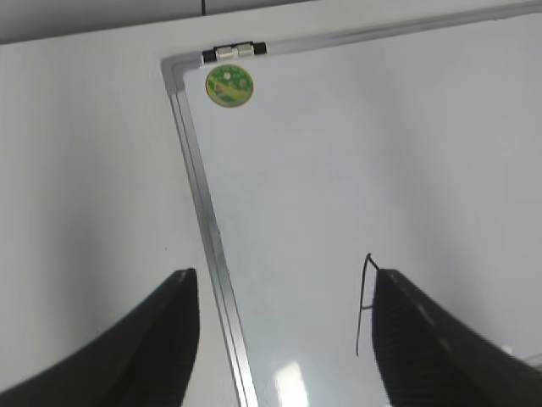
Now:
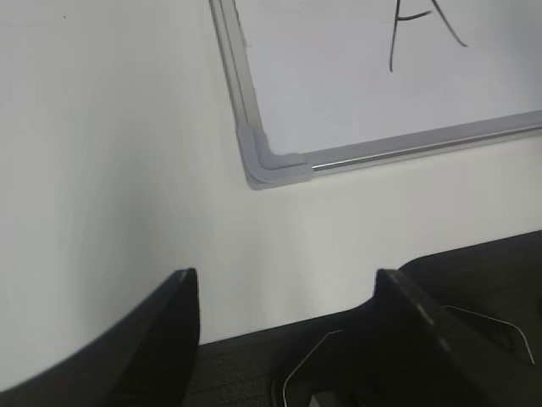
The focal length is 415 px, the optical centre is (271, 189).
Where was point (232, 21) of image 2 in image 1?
[233, 321]
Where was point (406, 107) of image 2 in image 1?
[369, 389]
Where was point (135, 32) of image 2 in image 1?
hidden
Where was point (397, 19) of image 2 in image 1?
[361, 308]
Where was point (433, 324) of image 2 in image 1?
on the gripper
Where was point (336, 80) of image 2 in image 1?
[316, 370]
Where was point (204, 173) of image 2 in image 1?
out of view
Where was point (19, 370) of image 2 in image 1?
out of view
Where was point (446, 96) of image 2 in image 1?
hidden
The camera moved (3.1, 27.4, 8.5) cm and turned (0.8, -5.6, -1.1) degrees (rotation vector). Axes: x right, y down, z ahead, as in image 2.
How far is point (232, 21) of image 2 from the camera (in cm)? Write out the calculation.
In image 1: (233, 321)
Lens distortion: small
Without the rotation = (233, 321) rotated by (-0.8, 5.6, 1.1) degrees = (271, 326)
Disparity in y = 326 − 21 = 305 px
Pixels from centre = 326 − 189 = 137 px
Depth = (focal length × move down − pixels from centre × move ahead) / disparity = (415 × 27.4 − 137 × 8.5) / 305 = (11371 − 1164.5) / 305 = 10206.5 / 305 = 33.5 cm
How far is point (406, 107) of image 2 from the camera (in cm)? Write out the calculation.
In image 1: (369, 389)
Lens distortion: small
Without the rotation = (369, 389) rotated by (-0.8, 5.6, 1.1) degrees = (410, 404)
Disparity in y = 404 − 107 = 297 px
Pixels from centre = 404 − 189 = 215 px
Depth = (focal length × move down − pixels from centre × move ahead) / disparity = (415 × 27.4 − 215 × 8.5) / 297 = (11371 − 1827.5) / 297 = 9543.5 / 297 = 32.1 cm
